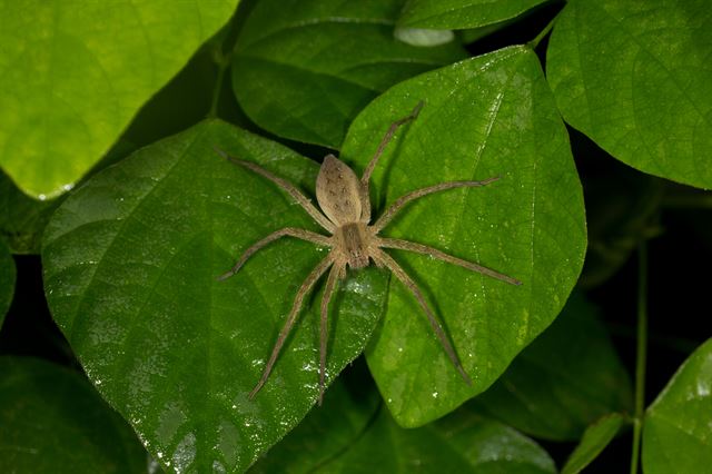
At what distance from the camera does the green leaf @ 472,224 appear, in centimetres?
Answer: 19.2 cm, roughly.
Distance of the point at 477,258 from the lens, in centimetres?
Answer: The camera is 18.9 cm from the point at 477,258.
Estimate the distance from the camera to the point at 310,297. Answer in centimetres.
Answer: Roughly 19.2 cm.
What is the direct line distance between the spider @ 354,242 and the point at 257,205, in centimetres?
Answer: 1.9 cm
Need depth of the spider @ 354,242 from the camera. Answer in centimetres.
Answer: I'd say 20.6 cm.
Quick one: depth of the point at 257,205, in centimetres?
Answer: Approximately 19.9 cm.
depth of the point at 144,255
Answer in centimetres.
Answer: About 19.2 cm from the camera.
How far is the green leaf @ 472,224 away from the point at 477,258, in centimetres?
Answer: Straight line: 0.6 cm.
